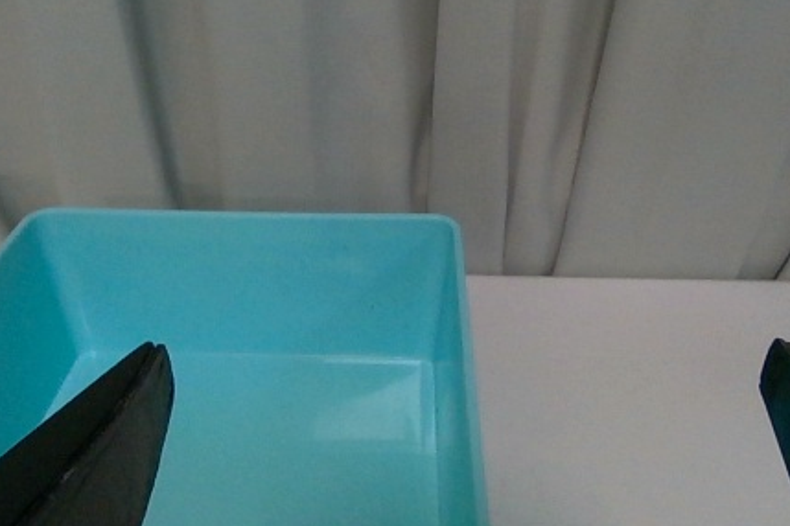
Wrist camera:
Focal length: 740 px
<question>how much further forward from the fingertips to the rectangular turquoise plastic bin at (319, 495)
Use centimetres.</question>
<answer>17.1cm</answer>
<question>sideways move needed to align with the rectangular turquoise plastic bin at (319, 495), in centimetres?</question>
<answer>4.5cm to the left</answer>
